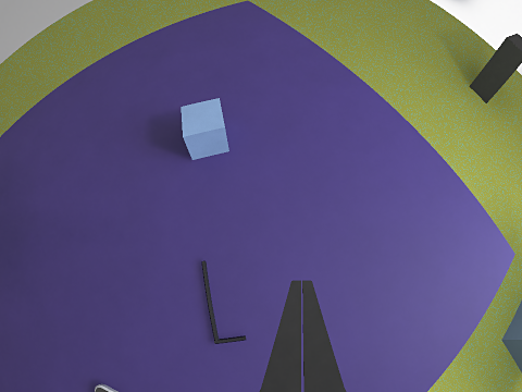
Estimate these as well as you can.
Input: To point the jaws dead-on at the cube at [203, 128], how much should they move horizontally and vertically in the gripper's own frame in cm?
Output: Approximately 9.0 cm left and 7.6 cm up.
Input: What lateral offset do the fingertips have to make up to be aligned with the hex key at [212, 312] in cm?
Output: Around 7.4 cm left.
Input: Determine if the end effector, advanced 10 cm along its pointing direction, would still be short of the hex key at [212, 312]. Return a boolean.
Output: False
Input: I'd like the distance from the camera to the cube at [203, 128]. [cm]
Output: I'd say 21.9 cm.
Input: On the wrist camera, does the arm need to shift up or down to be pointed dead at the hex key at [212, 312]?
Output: Down in the wrist-cam view.
